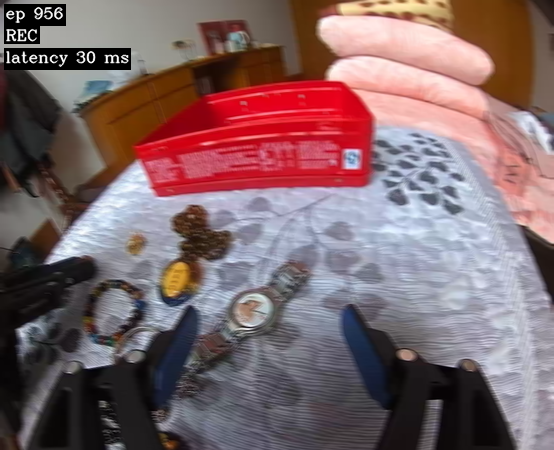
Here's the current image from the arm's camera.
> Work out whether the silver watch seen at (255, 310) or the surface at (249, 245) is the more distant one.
the surface at (249, 245)
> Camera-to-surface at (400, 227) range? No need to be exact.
174 millimetres
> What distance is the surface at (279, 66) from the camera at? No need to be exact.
2339 millimetres
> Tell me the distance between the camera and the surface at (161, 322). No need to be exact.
138 millimetres
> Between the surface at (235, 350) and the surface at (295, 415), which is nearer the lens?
the surface at (295, 415)
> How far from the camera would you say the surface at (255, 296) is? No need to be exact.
141 millimetres
